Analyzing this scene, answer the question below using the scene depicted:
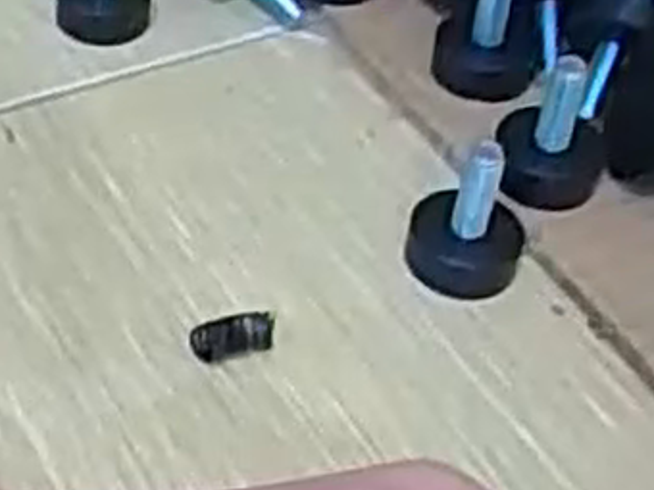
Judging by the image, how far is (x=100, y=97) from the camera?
1.215 ft

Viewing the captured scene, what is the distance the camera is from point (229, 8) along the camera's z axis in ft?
1.31

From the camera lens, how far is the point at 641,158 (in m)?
0.36

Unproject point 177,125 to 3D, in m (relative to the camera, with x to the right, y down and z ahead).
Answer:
(-0.036, -0.029, 0.366)

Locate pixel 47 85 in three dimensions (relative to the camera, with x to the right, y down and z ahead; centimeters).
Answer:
(-7.0, -4.0, 37.1)

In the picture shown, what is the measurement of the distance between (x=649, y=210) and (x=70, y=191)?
13.2 centimetres

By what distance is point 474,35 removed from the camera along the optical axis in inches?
14.87

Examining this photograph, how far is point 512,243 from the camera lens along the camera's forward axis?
0.34 metres

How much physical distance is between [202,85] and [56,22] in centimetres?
4.3

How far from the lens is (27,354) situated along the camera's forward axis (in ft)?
1.02

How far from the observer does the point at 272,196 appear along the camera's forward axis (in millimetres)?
348

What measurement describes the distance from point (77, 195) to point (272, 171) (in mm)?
46

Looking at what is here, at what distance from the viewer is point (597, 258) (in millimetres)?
346

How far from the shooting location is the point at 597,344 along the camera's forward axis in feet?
1.08

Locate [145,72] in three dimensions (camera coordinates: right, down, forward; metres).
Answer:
(-0.046, -0.044, 0.381)
